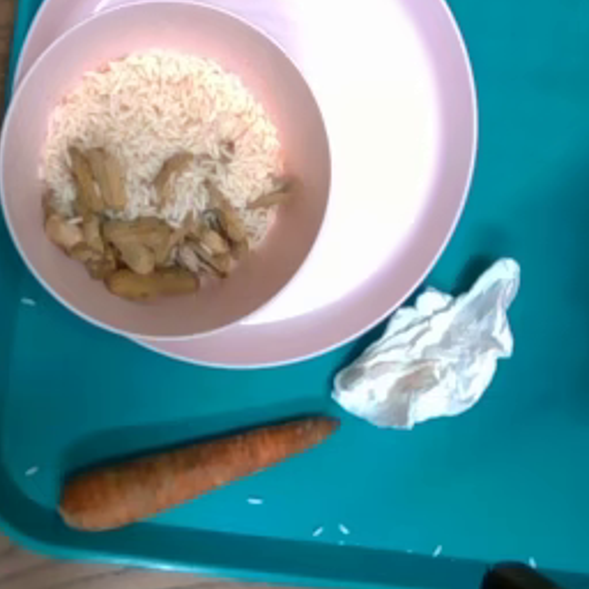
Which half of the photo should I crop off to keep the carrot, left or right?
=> Right.
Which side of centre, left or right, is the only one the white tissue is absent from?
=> Left.
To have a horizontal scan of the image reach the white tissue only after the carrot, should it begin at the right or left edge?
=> Left.
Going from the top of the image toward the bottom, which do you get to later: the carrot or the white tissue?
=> The carrot.
